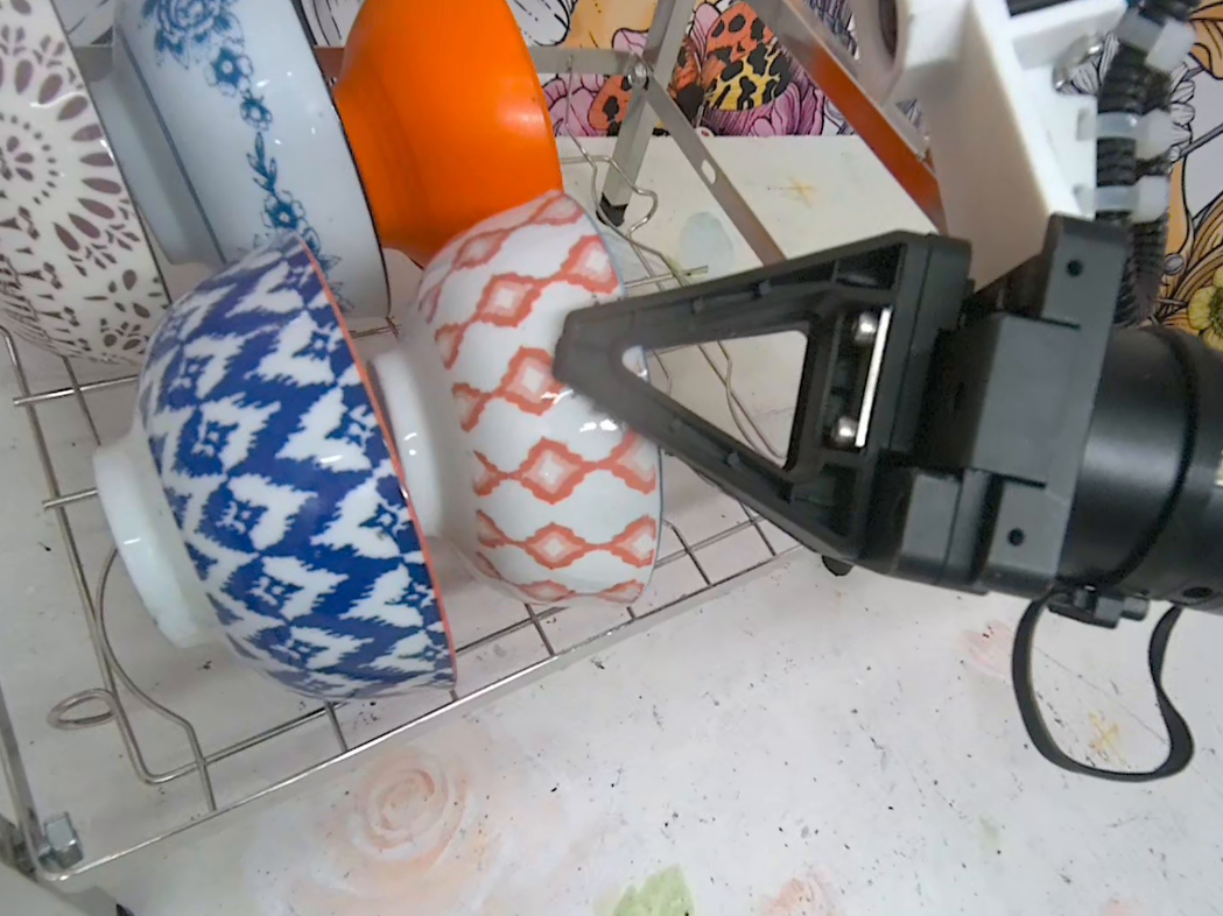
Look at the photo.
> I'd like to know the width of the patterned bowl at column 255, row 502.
~2.4 inches
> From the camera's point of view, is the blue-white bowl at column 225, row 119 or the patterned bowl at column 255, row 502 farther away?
the blue-white bowl
